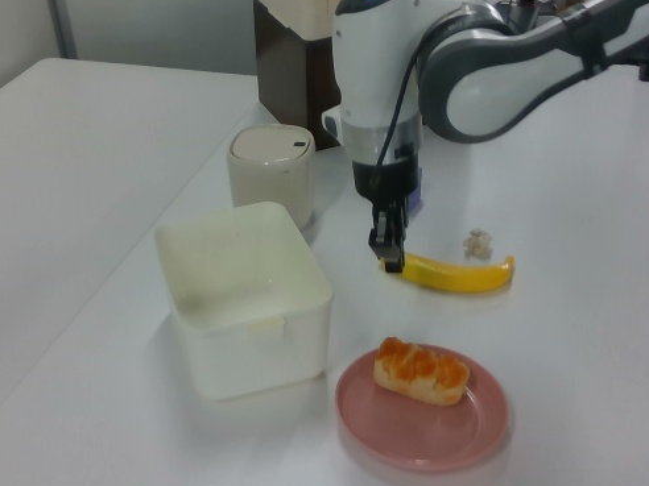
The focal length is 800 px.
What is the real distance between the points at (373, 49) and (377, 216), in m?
0.209
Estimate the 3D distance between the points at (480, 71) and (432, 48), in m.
0.073
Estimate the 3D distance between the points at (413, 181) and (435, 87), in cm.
18.3
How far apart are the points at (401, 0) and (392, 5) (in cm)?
1.3
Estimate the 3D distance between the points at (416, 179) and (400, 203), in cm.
5.5
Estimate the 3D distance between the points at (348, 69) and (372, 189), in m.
0.150
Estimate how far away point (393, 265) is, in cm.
99.2
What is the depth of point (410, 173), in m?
0.898
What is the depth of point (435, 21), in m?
0.800
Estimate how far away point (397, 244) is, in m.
0.968
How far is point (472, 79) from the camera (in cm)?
72.0
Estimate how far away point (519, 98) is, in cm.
73.1
